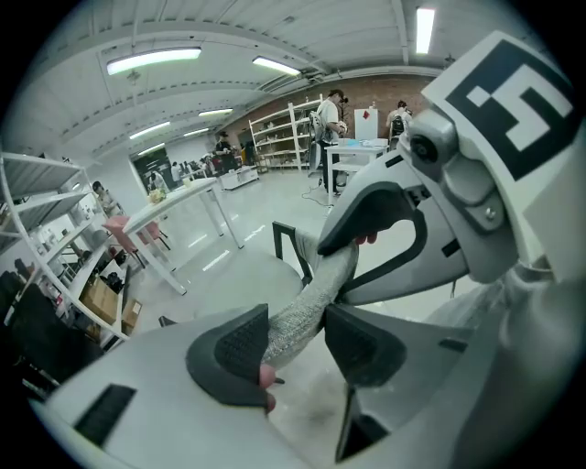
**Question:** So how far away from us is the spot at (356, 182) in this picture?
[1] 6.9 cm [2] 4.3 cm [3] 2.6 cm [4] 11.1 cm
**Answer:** [4] 11.1 cm

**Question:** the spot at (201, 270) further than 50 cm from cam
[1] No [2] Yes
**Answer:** [2] Yes

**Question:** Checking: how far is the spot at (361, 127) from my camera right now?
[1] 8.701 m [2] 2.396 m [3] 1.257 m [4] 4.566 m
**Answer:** [2] 2.396 m

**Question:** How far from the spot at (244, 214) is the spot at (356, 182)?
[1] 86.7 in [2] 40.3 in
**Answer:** [1] 86.7 in

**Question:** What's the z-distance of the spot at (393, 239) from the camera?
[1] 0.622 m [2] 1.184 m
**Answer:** [2] 1.184 m

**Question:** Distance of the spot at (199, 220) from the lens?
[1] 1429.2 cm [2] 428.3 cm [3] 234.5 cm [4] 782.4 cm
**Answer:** [3] 234.5 cm

